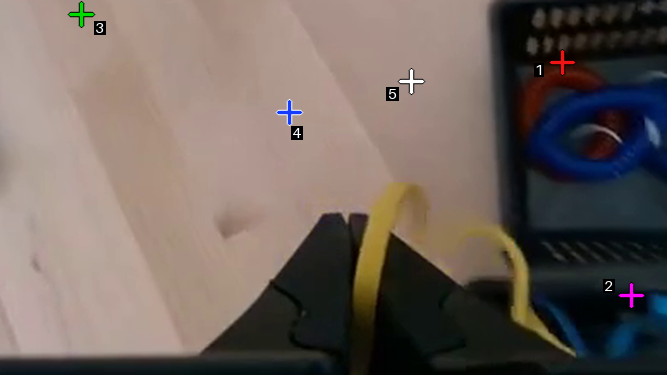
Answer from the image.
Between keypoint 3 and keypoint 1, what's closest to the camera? keypoint 1
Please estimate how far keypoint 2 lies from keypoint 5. 0.138 metres
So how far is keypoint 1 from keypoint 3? 0.279 metres
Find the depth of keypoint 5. 0.290 metres
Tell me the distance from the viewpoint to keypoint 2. 0.220 metres
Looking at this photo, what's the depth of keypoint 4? 0.301 metres
